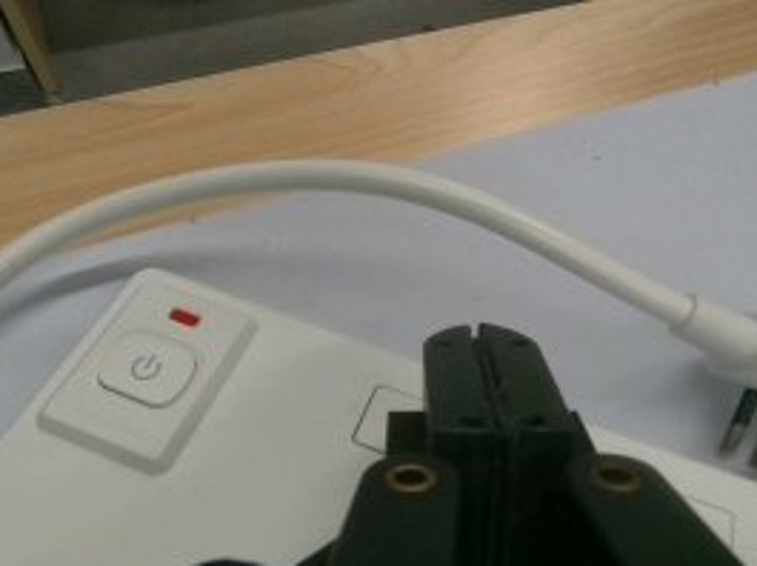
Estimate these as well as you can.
Q1. How far off is the white power strip at x=187, y=450 from the power button at x=147, y=367?
A1. My estimate is 20 mm.

Q2. Judging by the image, how wide do you think the power button is?
A2. Maybe 13 mm.

Q3. What's the range from the camera to the white power strip?
A3. The depth is 119 mm.

Q4. What's the depth to the power button?
A4. Estimated at 125 mm.

